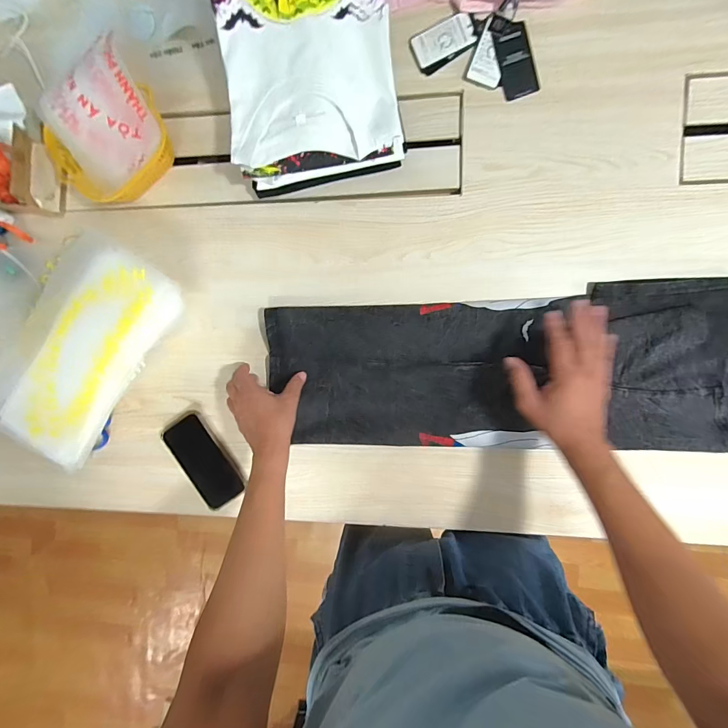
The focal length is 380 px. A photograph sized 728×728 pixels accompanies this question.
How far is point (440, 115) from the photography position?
0.582 metres

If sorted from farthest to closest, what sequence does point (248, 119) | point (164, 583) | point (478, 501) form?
point (164, 583), point (478, 501), point (248, 119)

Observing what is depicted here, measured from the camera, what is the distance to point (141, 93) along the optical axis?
557 mm

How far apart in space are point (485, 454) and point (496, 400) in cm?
9.3

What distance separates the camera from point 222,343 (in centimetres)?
64.2

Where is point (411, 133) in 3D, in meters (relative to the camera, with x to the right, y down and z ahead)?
(0.072, -0.350, 0.587)

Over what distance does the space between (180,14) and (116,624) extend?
207.1cm

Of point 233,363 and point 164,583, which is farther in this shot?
point 164,583

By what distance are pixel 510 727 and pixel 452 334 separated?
0.442 m

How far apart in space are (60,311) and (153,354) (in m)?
0.155

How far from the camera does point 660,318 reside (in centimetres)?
54.9

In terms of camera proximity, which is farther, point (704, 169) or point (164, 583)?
point (164, 583)

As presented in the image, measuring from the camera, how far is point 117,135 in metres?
0.573

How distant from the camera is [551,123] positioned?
1.849ft

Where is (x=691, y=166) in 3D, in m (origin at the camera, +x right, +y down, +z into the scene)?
(0.466, -0.280, 0.552)

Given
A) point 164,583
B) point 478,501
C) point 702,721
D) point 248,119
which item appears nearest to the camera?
point 702,721

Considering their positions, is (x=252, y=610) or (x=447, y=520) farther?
(x=447, y=520)

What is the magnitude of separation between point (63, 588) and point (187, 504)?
1.519 meters

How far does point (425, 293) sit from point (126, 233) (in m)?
0.490

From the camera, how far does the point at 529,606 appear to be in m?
0.458

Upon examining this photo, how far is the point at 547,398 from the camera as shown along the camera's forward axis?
18.61 inches

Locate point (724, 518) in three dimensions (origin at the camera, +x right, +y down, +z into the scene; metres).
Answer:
(0.555, 0.239, 0.593)

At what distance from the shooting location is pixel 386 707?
292mm
